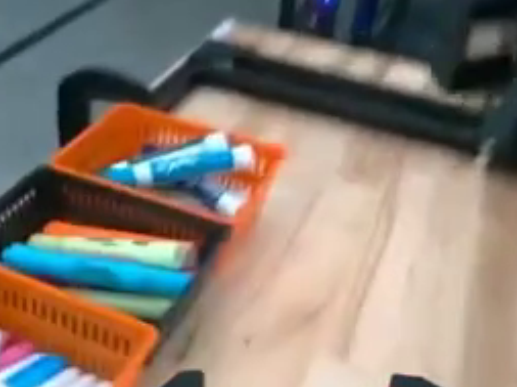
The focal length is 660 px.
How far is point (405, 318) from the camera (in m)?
0.48
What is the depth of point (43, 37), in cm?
281.9
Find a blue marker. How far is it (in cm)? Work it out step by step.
Position in the image: (82, 271)
Edge pixels: (2, 257), (187, 287)
Apparent size = sqrt((187 - 2)^2 + (287 - 257)^2) = 187 px
Real size ≈ 11.8 cm
Depth = focal length * real size / apparent size = 660 * 11.8 / 187 = 41.6 cm
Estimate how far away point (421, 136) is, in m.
0.68
